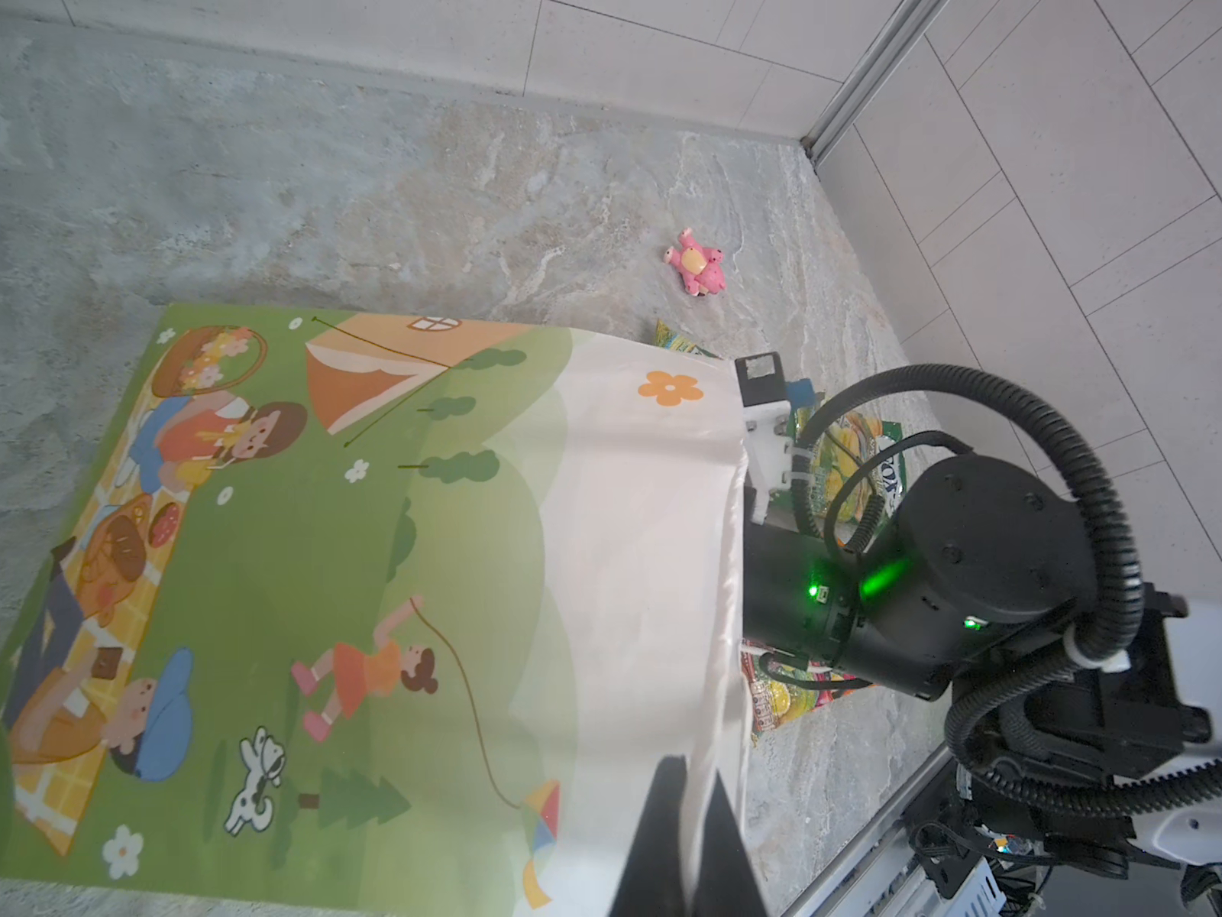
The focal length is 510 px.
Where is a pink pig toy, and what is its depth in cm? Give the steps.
Location: (700, 262)
Endpoints: (676, 249), (724, 288)
Size in the image = √((724 - 676)² + (288 - 249)²) = 62 px
True size ≈ 6.1 cm
Distance from the camera = focal length × true size / size in the image = 510 × 6.1 / 62 = 50.2 cm
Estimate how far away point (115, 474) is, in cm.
23.5
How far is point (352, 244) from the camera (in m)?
0.378
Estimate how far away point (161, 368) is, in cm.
26.1
